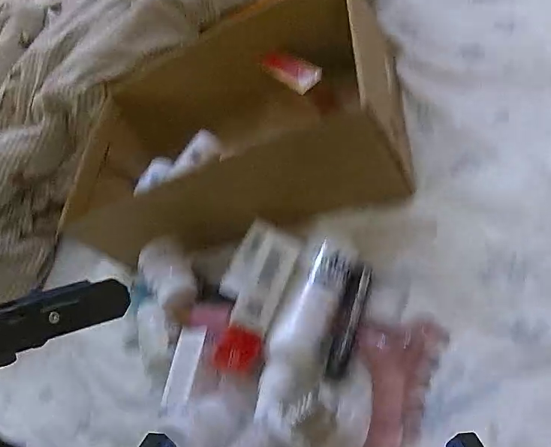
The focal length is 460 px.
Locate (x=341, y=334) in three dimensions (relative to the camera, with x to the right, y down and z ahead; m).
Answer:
(0.040, 0.068, 0.275)

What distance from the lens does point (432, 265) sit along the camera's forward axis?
0.932 feet

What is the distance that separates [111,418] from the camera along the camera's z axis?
13.89 inches

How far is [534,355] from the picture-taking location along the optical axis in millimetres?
218

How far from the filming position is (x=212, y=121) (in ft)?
1.661

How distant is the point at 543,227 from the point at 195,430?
0.249m

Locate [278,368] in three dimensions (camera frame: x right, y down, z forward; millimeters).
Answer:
(1, 86, 266)

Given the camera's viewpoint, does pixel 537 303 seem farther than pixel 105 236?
No

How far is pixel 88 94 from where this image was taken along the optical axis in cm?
47.8

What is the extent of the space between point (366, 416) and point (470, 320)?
0.277ft

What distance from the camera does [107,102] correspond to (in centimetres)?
47.0

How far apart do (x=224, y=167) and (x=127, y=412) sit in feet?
0.705

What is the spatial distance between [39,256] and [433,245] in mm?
465

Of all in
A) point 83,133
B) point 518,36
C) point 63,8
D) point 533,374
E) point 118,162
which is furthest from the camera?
point 63,8

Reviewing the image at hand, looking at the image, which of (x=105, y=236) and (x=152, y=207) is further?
(x=105, y=236)

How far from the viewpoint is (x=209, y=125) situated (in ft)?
1.678

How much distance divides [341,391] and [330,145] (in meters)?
0.152

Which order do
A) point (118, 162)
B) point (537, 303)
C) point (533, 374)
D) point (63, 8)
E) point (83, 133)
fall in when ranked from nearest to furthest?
point (533, 374) → point (537, 303) → point (118, 162) → point (83, 133) → point (63, 8)

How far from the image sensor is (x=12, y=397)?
17.69 inches

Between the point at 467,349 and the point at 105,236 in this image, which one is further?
the point at 105,236

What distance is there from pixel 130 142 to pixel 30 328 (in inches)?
13.80

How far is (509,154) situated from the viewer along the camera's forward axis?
29.6cm

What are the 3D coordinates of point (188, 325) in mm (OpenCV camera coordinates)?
(-69, 79, 354)
